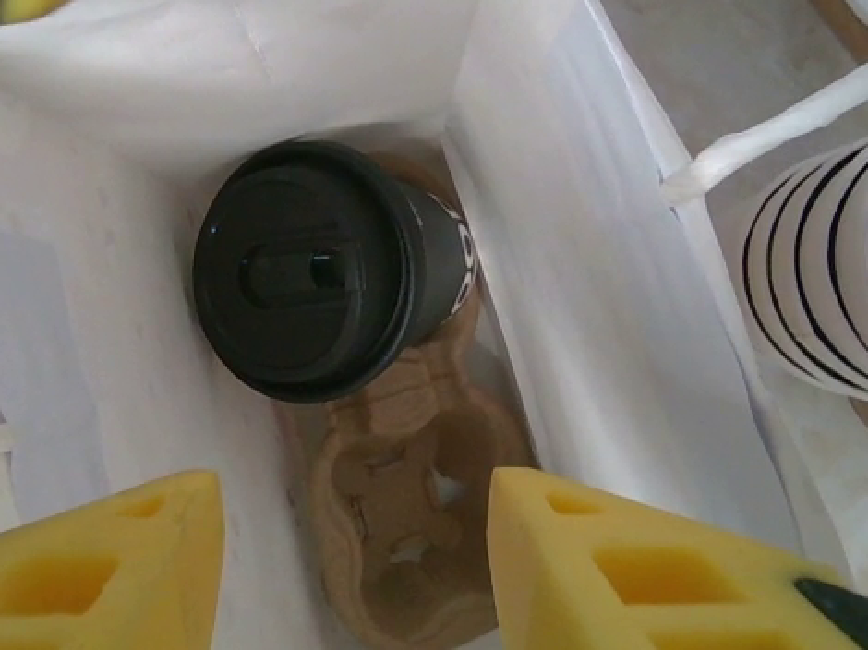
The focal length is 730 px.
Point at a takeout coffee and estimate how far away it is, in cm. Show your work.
Pixel: (333, 266)
Endpoints: (257, 388), (385, 172)
Apparent size = √((385 − 257)² + (388 − 172)²) = 251 px
Actual size ≈ 8.3 cm
Distance = focal length × actual size ÷ apparent size = 730 × 8.3 ÷ 251 = 24.1 cm
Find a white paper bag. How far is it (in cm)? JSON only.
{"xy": [427, 17], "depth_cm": 17.5}
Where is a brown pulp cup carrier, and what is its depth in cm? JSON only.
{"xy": [414, 444], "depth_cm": 34.4}
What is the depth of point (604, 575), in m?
0.070
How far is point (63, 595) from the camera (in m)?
0.073
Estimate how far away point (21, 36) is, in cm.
13.9
